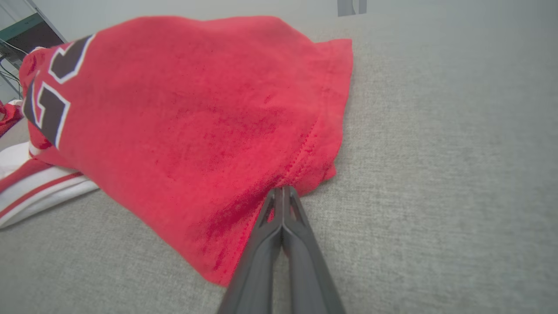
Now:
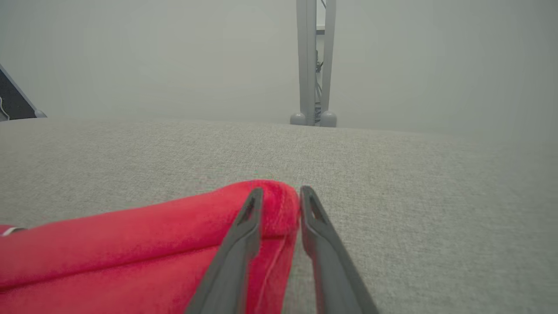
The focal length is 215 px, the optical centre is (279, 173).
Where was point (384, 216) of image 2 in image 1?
[435, 28]
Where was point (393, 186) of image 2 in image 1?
[440, 17]
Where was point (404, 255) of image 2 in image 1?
[452, 37]
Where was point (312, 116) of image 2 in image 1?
hidden
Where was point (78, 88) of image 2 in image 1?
hidden
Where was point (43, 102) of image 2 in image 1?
hidden
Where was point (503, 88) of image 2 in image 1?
out of view
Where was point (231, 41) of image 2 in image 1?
out of view
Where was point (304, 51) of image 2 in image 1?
out of view
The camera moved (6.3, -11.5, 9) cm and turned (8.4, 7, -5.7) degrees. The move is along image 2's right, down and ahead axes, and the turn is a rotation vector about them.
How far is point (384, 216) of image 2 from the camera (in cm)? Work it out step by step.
In image 1: (435, 28)
Lens distortion: too large to triangulate
Estimated depth ≈ 13.4 cm
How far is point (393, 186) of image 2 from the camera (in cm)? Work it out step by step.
In image 1: (440, 17)
Lens distortion: too large to triangulate
Estimated depth ≈ 15.4 cm
